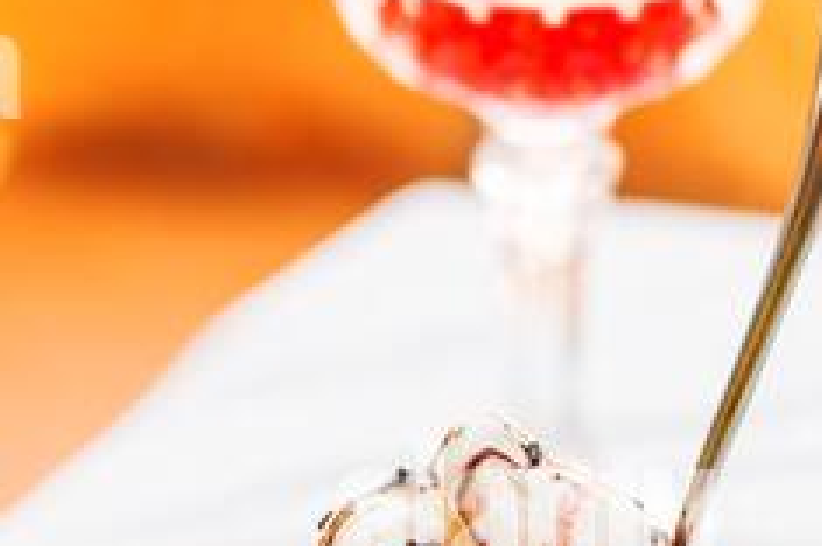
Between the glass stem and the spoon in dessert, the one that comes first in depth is the spoon in dessert.
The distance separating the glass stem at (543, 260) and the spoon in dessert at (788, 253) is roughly 18 cm.
